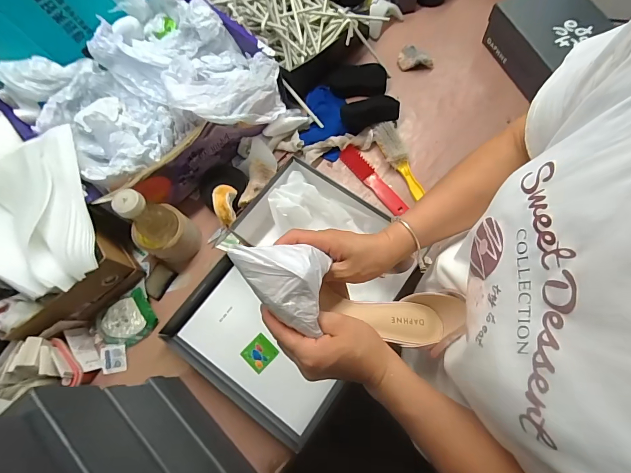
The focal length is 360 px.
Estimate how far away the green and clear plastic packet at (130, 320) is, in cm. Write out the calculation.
Edge pixels: (103, 341), (151, 304)
Actual size: about 10.9 cm
Size in pixels = sqrt((151 - 103)^2 + (341 - 304)^2) = 61 px
Depth = focal length * actual size / size in pixels = 360 * 10.9 / 61 = 64.3 cm
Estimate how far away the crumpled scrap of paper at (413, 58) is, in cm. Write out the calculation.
Edge pixels: (397, 60), (432, 60)
Actual size: about 8.1 cm
Size in pixels = 432 - 397 = 35 px
Depth = focal length * actual size / size in pixels = 360 * 8.1 / 35 = 83.3 cm
